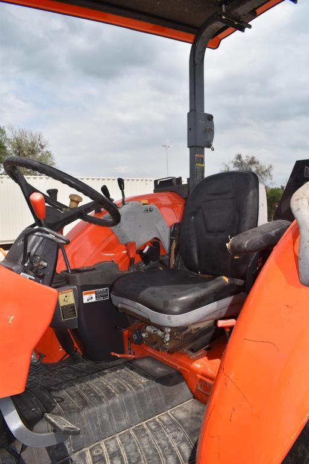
the black seat cushion at (172,290) major axis length	1.6 ft
the black roll bar post at (197,103) or the control lever at (38,206) in front	the control lever
